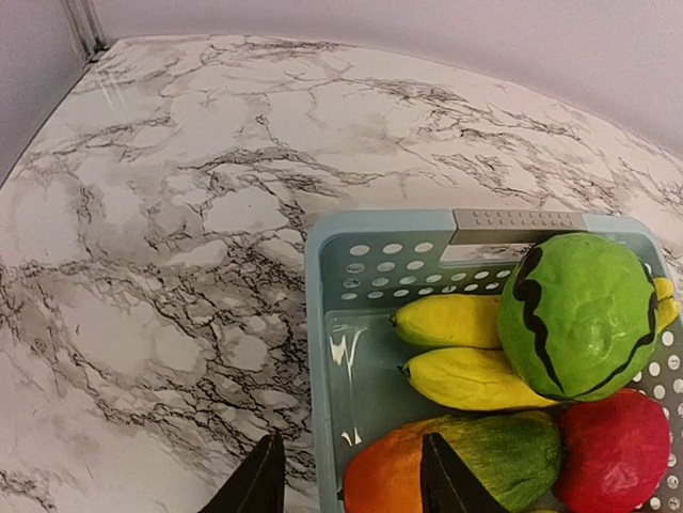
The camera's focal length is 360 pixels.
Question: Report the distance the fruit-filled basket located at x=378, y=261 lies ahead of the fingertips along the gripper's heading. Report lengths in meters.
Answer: About 0.09 m, forward only.

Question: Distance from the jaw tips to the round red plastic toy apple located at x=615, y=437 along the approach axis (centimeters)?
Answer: Looks like 2 cm.

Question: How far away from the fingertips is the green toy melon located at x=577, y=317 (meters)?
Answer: Close to 0.09 m.

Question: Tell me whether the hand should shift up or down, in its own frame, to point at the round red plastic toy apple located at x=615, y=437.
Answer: In gripper coordinates, pointing straight at the round red plastic toy apple located at x=615, y=437 requires the gripper to move down.

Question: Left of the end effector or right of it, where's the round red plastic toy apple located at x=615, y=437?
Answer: It's right for the round red plastic toy apple located at x=615, y=437.

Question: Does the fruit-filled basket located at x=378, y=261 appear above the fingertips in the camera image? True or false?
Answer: True.

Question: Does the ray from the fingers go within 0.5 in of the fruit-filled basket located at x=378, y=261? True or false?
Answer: False

